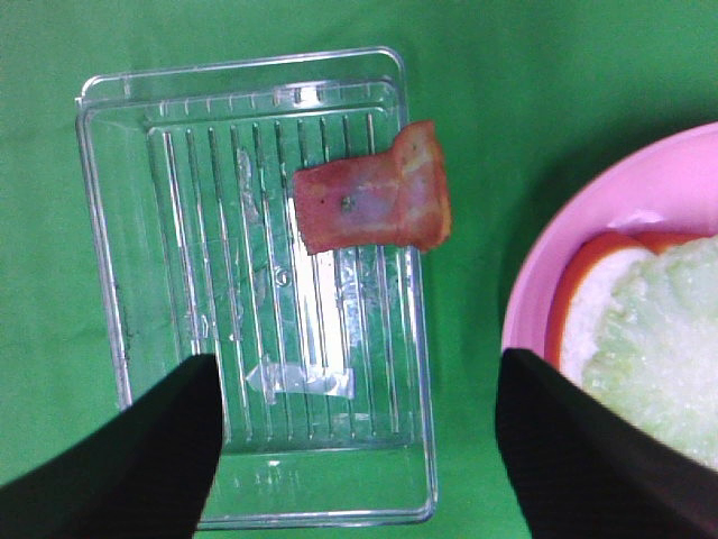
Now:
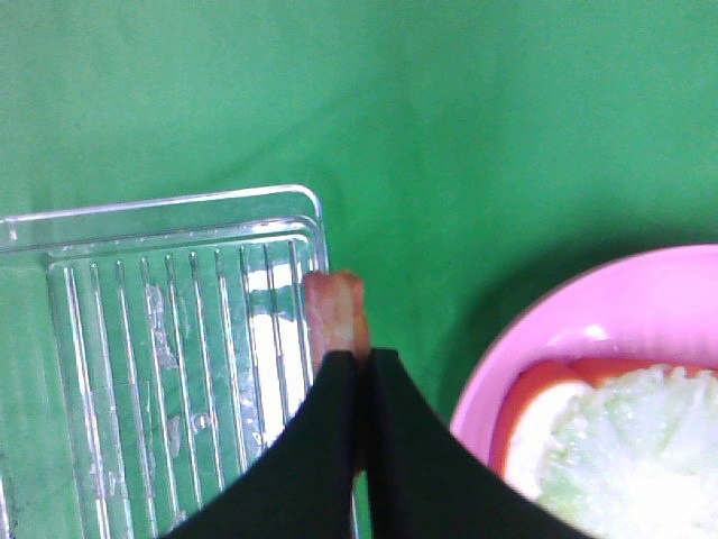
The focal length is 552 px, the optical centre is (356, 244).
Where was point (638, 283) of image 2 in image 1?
[711, 155]
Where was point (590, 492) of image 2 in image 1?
[645, 351]
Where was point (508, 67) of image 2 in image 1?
out of view
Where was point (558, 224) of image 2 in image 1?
[633, 98]
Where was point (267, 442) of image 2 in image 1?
[344, 296]
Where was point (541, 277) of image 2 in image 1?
[612, 152]
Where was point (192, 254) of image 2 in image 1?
[277, 123]
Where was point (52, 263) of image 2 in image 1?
[151, 127]
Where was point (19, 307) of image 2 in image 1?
[124, 166]
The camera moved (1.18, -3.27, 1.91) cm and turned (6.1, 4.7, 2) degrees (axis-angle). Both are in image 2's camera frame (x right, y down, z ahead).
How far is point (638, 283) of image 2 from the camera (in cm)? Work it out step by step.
Match in image 1: (711, 155)
Lens distortion: small
Corrected for the turn = (711, 155) rotated by (-6.1, -4.7, -2) degrees = (644, 206)
Disparity in y = 206 - 283 = -77 px
Pixels from centre = 206 - 244 = -38 px
Depth = (focal length * move down - pixels from centre * move ahead) / disparity = (552 * (-3.27) - (-38) * 1.91) / (-77) = (-1805.04 - (-72.58)) / (-77) = -1732.46 / (-77) = 22.5 cm
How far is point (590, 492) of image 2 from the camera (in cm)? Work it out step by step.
Match in image 1: (645, 351)
Lens distortion: small
Corrected for the turn = (645, 351) rotated by (-6.1, -4.7, -2) degrees = (600, 399)
Disparity in y = 399 - 492 = -93 px
Pixels from centre = 399 - 244 = 155 px
Depth = (focal length * move down - pixels from centre * move ahead) / disparity = (552 * (-3.27) - 155 * 1.91) / (-93) = (-1805.04 - 296.05) / (-93) = -2101.09 / (-93) = 22.6 cm
